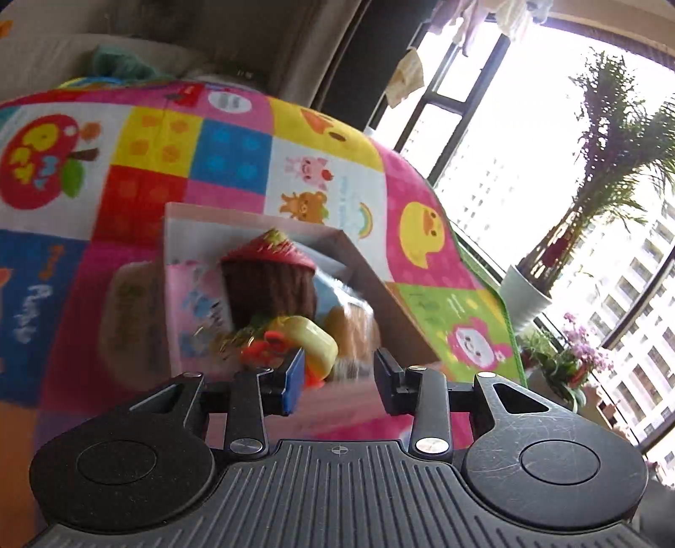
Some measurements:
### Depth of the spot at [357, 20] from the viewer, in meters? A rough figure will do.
about 0.59 meters

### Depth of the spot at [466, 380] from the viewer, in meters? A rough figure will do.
about 0.35 meters

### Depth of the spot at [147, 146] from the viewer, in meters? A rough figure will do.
about 0.30 meters

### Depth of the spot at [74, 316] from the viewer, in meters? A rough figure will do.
about 0.18 meters

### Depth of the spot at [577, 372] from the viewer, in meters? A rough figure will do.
about 1.14 meters

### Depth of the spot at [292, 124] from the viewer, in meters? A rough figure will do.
about 0.43 meters

